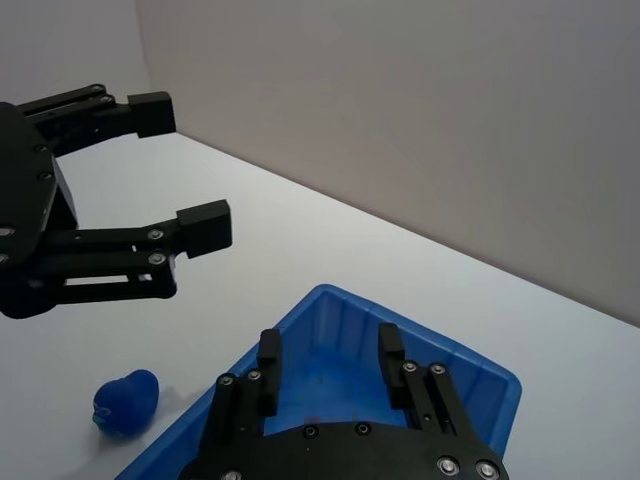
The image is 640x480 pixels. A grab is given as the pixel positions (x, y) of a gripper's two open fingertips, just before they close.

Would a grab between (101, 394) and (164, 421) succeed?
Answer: Yes

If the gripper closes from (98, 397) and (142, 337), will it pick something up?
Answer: No

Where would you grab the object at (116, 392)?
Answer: [[104, 444], [157, 374]]

